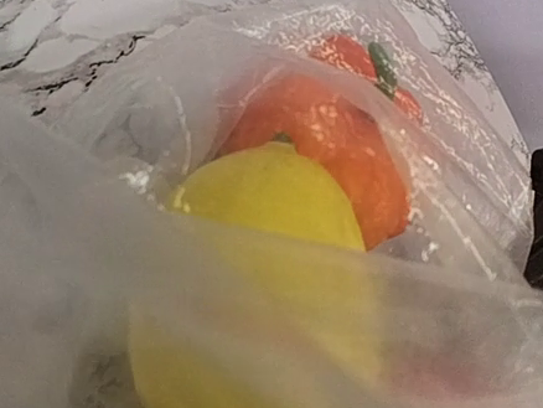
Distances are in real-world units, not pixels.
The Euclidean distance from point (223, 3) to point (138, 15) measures 2 inches.
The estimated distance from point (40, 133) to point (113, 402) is 3 inches.
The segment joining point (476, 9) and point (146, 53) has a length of 17 inches.
